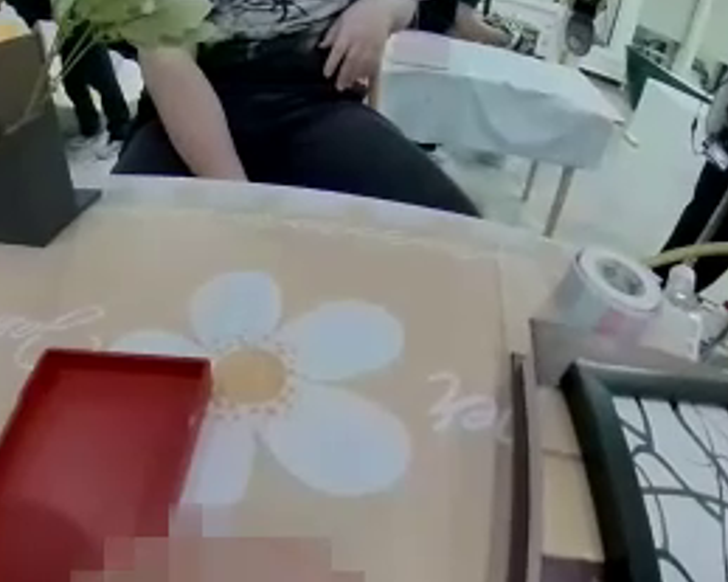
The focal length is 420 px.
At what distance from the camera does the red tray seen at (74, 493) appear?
14.6 cm

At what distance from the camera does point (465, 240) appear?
34.3 cm

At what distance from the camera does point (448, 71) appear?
155.1 cm

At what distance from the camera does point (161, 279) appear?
27.4 cm

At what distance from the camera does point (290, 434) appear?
19.5 cm

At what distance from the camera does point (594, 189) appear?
266.4 cm

